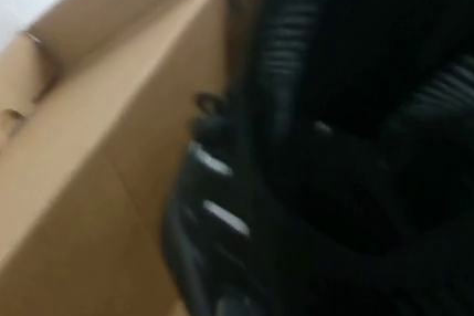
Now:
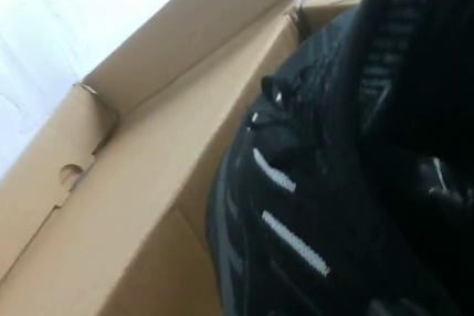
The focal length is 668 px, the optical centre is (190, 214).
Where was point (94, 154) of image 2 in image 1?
[35, 101]
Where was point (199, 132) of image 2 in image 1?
[129, 83]
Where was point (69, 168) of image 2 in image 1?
[7, 113]
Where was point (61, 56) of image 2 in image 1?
[5, 3]
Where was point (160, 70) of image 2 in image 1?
[101, 23]
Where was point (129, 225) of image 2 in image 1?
[59, 166]
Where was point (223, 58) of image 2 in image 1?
[158, 15]
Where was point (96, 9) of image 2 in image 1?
out of view
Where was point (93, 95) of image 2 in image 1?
[36, 44]
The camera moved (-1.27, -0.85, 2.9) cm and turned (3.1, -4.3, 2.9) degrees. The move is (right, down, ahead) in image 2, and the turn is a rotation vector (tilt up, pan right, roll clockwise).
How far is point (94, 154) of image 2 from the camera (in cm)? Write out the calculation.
In image 1: (35, 101)
Lens distortion: small
With the camera's turn undone = (35, 101) rotated by (-3.1, 4.3, -2.9) degrees = (83, 146)
Parallax in x = 83 - 94 = -11 px
Pixels from centre = 83 - 190 = -107 px
Depth = (focal length * move right - pixels from centre * move ahead) / parallax = (668 * (-1.27) - (-107) * 2.9) / (-11) = (-848.36 - (-310.3)) / (-11) = -538.06 / (-11) = 48.9 cm
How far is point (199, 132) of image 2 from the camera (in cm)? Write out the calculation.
In image 1: (129, 83)
Lens distortion: small
With the camera's turn undone = (129, 83) rotated by (-3.1, 4.3, -2.9) degrees = (174, 123)
Parallax in x = 174 - 199 = -25 px
Pixels from centre = 174 - 190 = -16 px
Depth = (focal length * move right - pixels from centre * move ahead) / parallax = (668 * (-1.27) - (-16) * 2.9) / (-25) = (-848.36 - (-46.4)) / (-25) = -801.96 / (-25) = 32.1 cm
